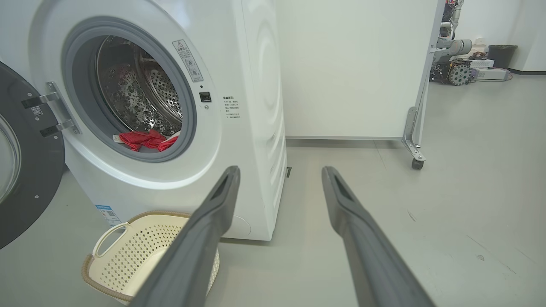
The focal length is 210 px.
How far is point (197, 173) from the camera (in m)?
0.549
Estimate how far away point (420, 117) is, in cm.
95.5
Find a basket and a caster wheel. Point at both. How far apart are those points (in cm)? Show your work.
Basket: pixel (116, 270), depth ≈ 55.4 cm
Caster wheel: pixel (416, 163), depth ≈ 89.8 cm
Gap across the image ≈ 109.9 cm
Depth gap = 89.8 - 55.4 = 34.4 cm
Straight-line distance = sqrt(gap across the image^2 + depth gap^2) = sqrt(109.9^2 + 34.4^2) = 115.2 cm
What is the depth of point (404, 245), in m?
0.609
